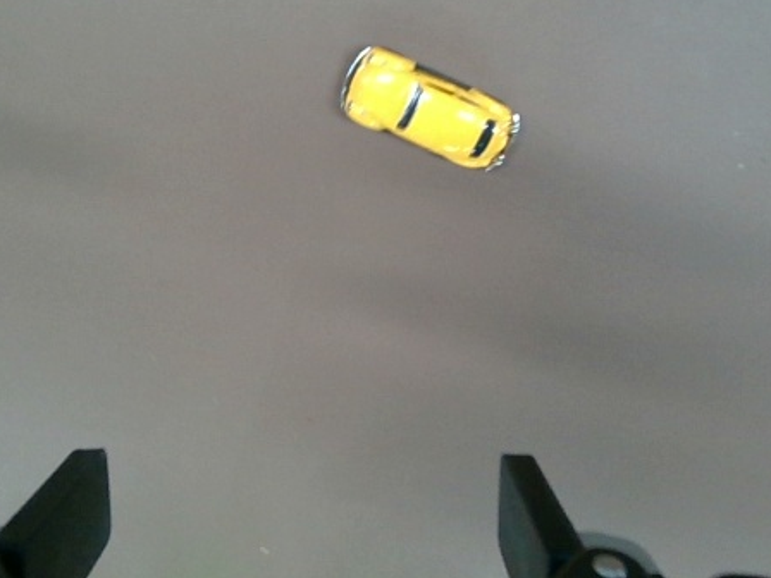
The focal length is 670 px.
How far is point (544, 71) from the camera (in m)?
0.423
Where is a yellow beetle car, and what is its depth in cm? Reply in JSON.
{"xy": [396, 95], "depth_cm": 40.1}
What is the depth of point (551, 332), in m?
0.485
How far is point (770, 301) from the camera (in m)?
0.474
